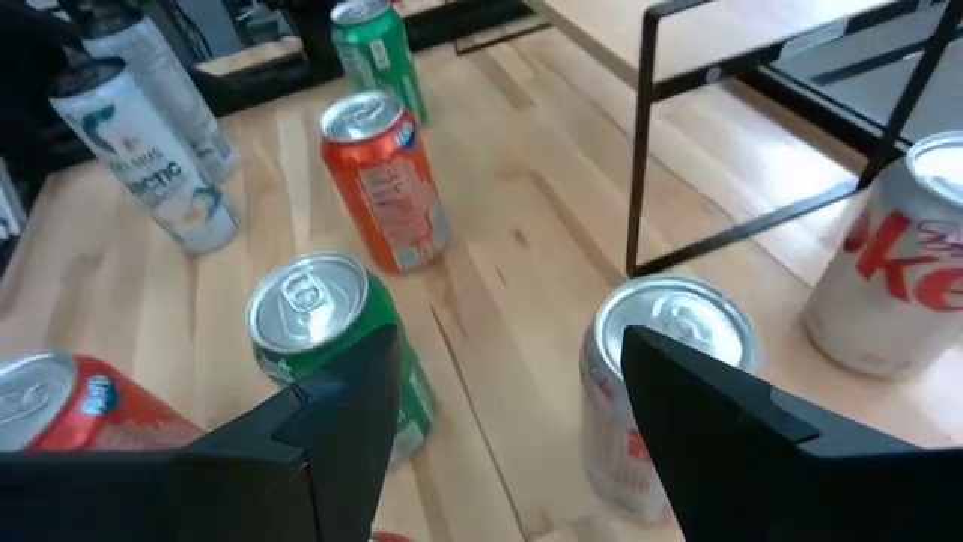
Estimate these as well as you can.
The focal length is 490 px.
The forward offset of the orange-red can at column 372, row 145 from the gripper's fingertips along the tool axis is 203mm.
Along its own axes, the gripper should go toward the silver can at column 101, row 104 by 264mm to the left and 43mm up.
The silver can at column 101, row 104 lies ahead of the gripper tips, along the gripper axis, by 245mm.
With respect to the fingers, the green can at column 369, row 36 is located on the left.
The distance separating the white-and-red can at column 884, row 307 from the fingertips is 219mm.
